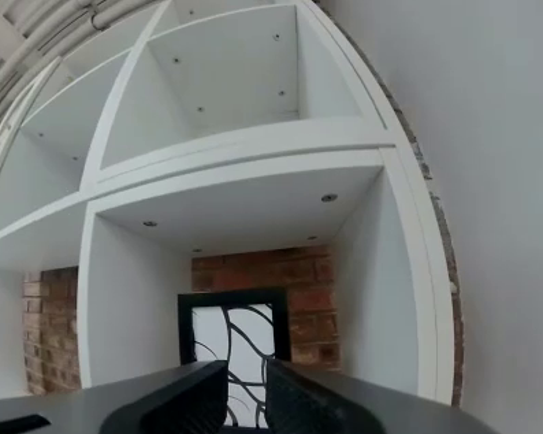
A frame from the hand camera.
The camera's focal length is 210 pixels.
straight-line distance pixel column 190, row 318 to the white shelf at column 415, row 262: 196 mm
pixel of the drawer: not visible
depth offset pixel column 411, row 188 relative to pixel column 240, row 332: -30 mm
